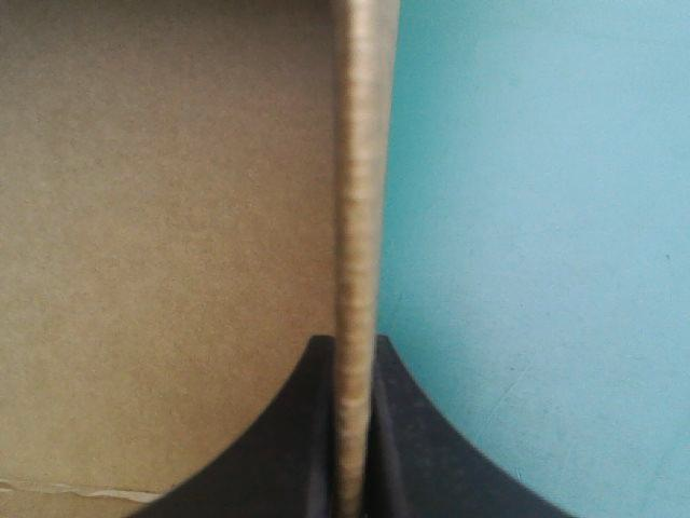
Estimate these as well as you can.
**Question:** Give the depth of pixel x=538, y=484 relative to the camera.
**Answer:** Depth: 303 mm.

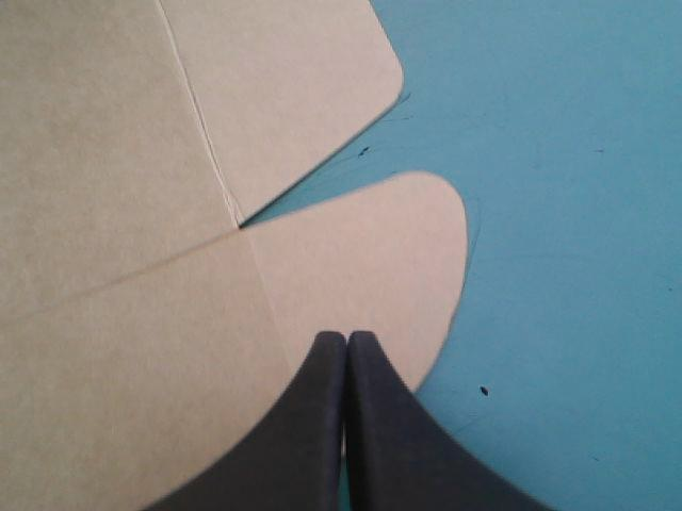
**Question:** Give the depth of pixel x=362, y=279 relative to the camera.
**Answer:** Depth: 220 mm.

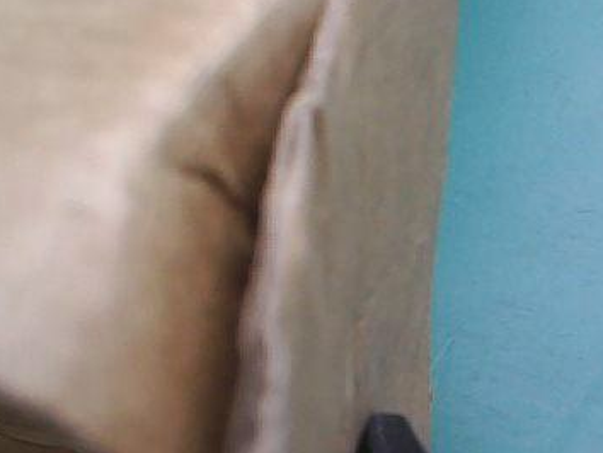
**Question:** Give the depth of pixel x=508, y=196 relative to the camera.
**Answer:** Depth: 266 mm.

